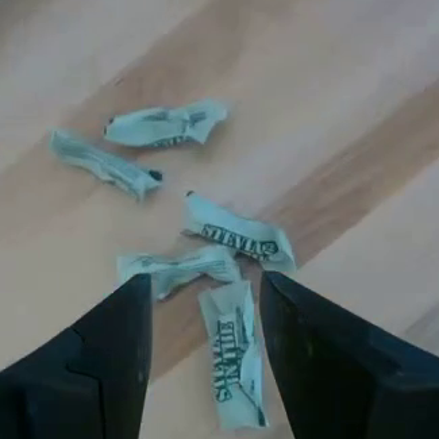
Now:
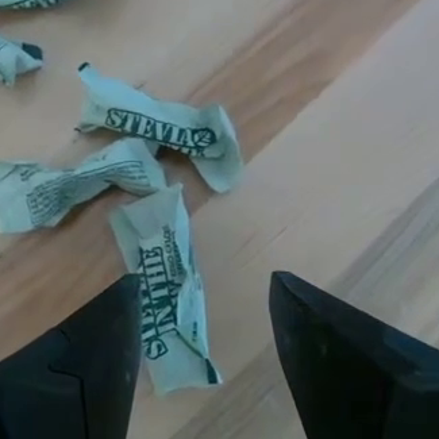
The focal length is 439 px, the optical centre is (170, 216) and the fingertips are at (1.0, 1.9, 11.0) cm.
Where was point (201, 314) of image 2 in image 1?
[258, 375]
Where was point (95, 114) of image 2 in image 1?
[195, 225]
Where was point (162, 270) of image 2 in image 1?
[232, 339]
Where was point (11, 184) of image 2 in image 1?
[135, 268]
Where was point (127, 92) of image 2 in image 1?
[218, 212]
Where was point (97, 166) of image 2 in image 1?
[194, 263]
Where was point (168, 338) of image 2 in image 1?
[232, 388]
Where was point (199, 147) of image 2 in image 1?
[265, 255]
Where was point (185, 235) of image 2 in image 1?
[251, 316]
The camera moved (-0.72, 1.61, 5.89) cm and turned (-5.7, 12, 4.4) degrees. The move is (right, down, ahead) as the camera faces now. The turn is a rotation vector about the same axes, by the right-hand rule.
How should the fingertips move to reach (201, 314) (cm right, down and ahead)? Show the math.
In image 1: (258, 375)
Lens distortion: small
With the camera's turn undone = (258, 375) rotated by (5.7, -12, -4.4) degrees = (173, 321)
Shift in x = 173 - 201 = -28 px
Pixels from centre = 173 - 170 = 3 px
Depth = (focal length * move right - pixels from centre * move ahead) / shift = (439 * (-0.72) - 3 * 5.89) / (-28) = (-316.08 - 17.67) / (-28) = -333.75 / (-28) = 11.9 cm
Right of the camera = (x - centre x) * depth / focal length = (201 - 170) * 11.9 / 439 = 0.8 cm
Down from the camera = (y - centre y) * depth / focal length = (314 - 216) * 11.9 / 439 = 2.7 cm
Offset = (right, down, depth) - fingertips = (0.8, 2.7, 11.9) - (1.0, 1.9, 11.0) = (-0.2, 0.8, 0.9) cm
Between the fingers? maybe
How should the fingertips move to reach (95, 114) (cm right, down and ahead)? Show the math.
In image 1: (195, 225)
Lens distortion: small
With the camera's turn undone = (195, 225) rotated by (5.7, -12, -4.4) degrees = (101, 183)
Shift in y = 183 - 114 = 69 px
Pixels from centre = 183 - 216 = -33 px
Depth = (focal length * move down - pixels from centre * move ahead) / shift = (439 * 1.61 - (-33) * 5.89) / 69 = (706.79 - (-194.37)) / 69 = 901.16 / 69 = 13.1 cm
Right of the camera = (x - centre x) * depth / focal length = (95 - 170) * 13.1 / 439 = -2.2 cm
Down from the camera = (y - centre y) * depth / focal length = (114 - 216) * 13.1 / 439 = -3.0 cm
Offset = (right, down, depth) - fingertips = (-2.2, -3.0, 13.1) - (1.0, 1.9, 11.0) = (-3.2, -4.9, 2.1) cm
Between the fingers? no
